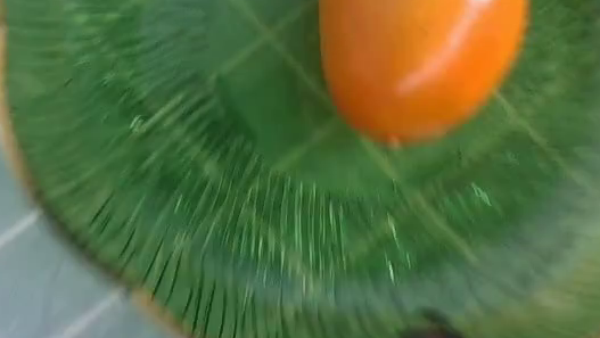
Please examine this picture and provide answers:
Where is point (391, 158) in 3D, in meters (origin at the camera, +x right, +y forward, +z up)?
(0.030, 0.339, 0.003)

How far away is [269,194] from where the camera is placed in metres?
0.331

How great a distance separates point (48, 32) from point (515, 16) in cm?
14.2

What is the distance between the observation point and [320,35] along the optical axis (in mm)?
314

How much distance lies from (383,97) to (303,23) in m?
0.059

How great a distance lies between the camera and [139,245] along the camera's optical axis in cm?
31.7

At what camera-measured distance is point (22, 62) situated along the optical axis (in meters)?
0.312

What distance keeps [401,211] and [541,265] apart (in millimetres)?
46

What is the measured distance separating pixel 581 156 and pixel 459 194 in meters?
0.041

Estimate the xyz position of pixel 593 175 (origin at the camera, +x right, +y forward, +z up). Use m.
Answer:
(0.093, 0.338, -0.002)

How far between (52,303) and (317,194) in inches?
3.56

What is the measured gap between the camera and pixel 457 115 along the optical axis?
29.9 cm

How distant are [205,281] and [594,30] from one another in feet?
0.501

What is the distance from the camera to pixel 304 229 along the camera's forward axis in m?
0.329

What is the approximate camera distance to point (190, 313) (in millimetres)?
313

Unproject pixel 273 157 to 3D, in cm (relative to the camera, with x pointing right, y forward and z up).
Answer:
(-0.9, 33.4, 0.4)

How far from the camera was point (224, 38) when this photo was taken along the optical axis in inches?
13.34

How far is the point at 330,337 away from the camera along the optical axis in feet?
1.036
